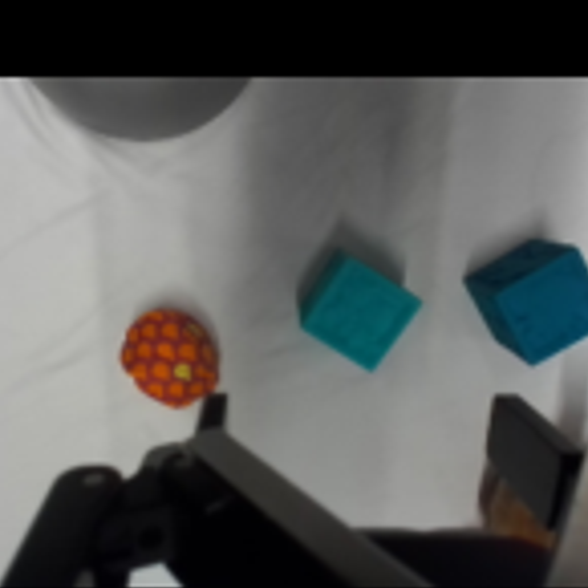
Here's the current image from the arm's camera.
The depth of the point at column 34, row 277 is 339 mm.
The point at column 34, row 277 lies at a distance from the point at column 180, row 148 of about 138 mm.
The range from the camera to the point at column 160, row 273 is 343 mm.
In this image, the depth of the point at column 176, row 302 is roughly 347 mm.
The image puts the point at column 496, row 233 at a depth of 350 mm.
